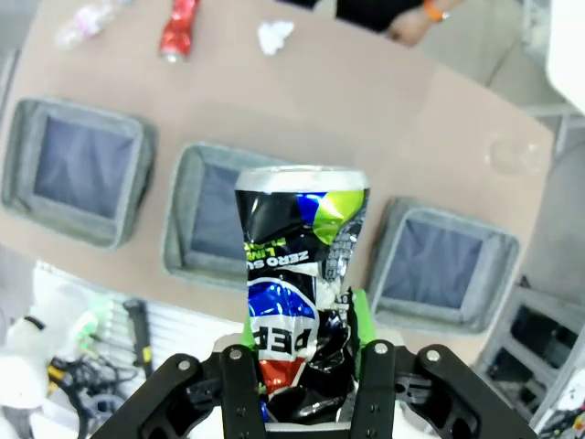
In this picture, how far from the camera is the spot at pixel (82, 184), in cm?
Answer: 54.0 cm.
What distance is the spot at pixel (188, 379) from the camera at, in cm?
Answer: 9.5 cm.
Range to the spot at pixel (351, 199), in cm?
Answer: 10.1 cm.
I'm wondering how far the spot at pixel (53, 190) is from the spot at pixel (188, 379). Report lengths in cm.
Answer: 62.6 cm.
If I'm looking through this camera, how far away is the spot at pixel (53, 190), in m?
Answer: 0.536 m.
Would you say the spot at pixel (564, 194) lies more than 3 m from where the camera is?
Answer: No.
